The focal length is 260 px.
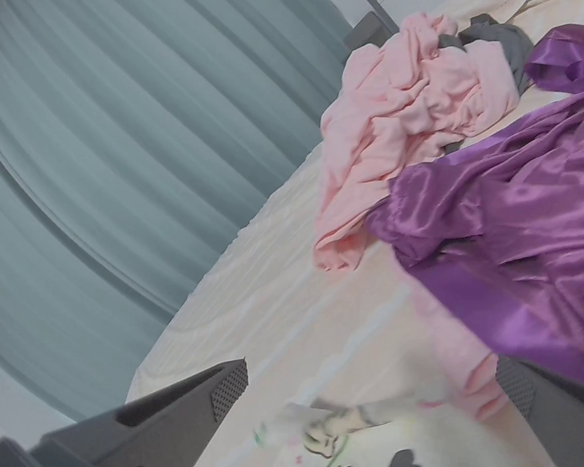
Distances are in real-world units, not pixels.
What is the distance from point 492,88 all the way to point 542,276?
21.6cm

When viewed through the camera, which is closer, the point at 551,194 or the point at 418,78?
the point at 551,194

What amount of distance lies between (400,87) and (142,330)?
5.564 feet

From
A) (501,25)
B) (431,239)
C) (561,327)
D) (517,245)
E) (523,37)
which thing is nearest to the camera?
(561,327)

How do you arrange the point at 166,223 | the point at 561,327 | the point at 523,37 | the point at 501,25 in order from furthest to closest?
1. the point at 166,223
2. the point at 501,25
3. the point at 523,37
4. the point at 561,327

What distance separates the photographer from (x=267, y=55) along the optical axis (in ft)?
3.77

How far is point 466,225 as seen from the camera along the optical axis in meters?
0.14

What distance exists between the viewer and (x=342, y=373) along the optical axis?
18.0 centimetres

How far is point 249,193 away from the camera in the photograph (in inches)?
50.53

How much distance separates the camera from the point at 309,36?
1156 millimetres

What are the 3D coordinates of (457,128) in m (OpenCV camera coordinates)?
(0.168, -0.113, 0.228)

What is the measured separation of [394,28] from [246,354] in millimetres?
1195

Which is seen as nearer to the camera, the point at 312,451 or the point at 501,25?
the point at 312,451

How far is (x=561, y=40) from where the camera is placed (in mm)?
120

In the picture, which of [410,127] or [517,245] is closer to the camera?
[517,245]

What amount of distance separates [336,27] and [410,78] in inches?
50.54

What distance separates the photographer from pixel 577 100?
0.304ft

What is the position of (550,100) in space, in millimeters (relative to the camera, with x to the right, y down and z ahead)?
(224, -125, 147)

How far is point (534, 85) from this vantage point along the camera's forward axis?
0.18 meters

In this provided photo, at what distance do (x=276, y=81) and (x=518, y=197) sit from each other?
130.4 centimetres

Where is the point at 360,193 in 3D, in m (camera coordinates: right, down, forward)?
(0.061, -0.036, 0.230)

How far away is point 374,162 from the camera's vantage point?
23.6 centimetres

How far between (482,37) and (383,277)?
0.31m
